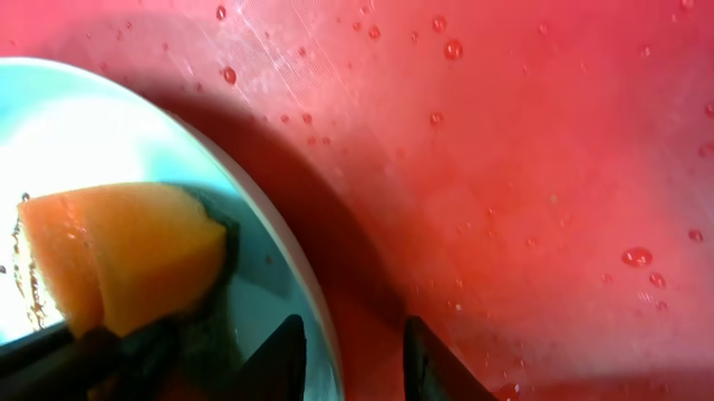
Question: Distance from camera: which is greater, pixel (185, 307) or pixel (488, 29)?
A: pixel (185, 307)
B: pixel (488, 29)
Answer: A

Question: Can you tell if the red tray at (636, 256) is more than 3.5 cm away from the camera?
A: No
B: Yes
Answer: B

Question: Pick the farther one: pixel (659, 202) or pixel (248, 78).
A: pixel (659, 202)
B: pixel (248, 78)
Answer: B

Question: So how far away from us is pixel (403, 147) in this picture?
A: 5.9 cm
B: 8.8 cm
Answer: B

